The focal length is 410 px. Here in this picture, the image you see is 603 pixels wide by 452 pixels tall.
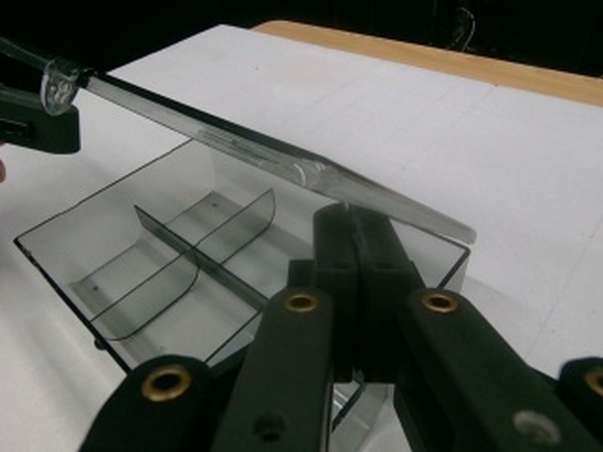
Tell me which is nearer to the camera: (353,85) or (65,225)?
(65,225)

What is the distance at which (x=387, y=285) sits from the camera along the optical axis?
75mm

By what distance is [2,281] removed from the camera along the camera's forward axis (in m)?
0.25

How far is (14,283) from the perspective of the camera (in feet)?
0.80

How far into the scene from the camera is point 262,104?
0.38 meters

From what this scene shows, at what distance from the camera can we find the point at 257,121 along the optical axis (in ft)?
1.18

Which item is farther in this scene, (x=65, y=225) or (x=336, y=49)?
(x=336, y=49)

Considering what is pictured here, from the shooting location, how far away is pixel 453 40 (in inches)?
64.21

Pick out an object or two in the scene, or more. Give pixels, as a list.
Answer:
- lid [276, 155]
- box [142, 283]

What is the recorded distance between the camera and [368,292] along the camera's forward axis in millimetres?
75

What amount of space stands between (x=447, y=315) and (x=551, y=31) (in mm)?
1727

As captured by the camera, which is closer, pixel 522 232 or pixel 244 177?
pixel 522 232

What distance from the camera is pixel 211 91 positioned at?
0.41 meters

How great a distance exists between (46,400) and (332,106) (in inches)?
11.59

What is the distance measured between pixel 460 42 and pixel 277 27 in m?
1.32

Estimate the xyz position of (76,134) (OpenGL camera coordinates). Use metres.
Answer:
(-0.112, 0.046, -0.207)

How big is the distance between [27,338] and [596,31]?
1.71 m

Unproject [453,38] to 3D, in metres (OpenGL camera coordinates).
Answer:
(0.611, 0.756, -1.624)
